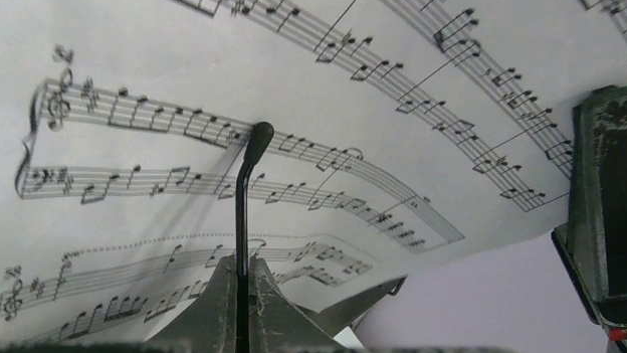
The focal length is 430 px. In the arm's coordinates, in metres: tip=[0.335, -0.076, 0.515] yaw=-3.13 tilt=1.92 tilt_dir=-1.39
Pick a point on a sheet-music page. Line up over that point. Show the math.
Sheet-music page: at (417, 73)
Where the gripper would land: (245, 268)
Error right in the picture ~ 0.018 m
Error up in the picture ~ 0.004 m
Picture right, in the arm's axes = (cos(yaw), sin(yaw)) = (cos(-3.13), sin(-3.13)) = (-1.000, -0.012)
Picture up, in the arm's axes = (-sin(yaw), cos(yaw)) = (0.012, -1.000)
Move = error right * picture right + error up * picture up = 0.018 * (-1.000, -0.012) + 0.004 * (0.012, -1.000) = (-0.018, -0.004) m
Goal = tip + move = (0.335, -0.076) + (-0.018, -0.004) = (0.317, -0.080) m
Distance to move = sqrt((-0.018)**2 + (-0.004)**2) = 0.018 m
Lined up to begin with (within 0.02 m)? 0.018 < 0.02, so yes
